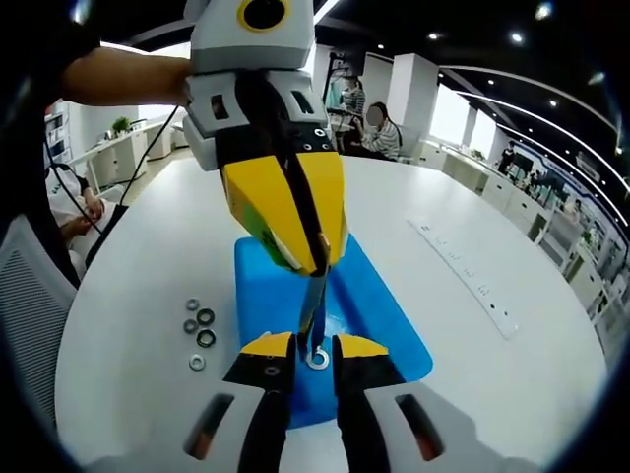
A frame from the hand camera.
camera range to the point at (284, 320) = 7.3 in
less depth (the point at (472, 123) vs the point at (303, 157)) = The point at (303, 157)
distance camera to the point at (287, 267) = 3.0 in
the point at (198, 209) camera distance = 12.8 in
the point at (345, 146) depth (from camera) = 83.5 in
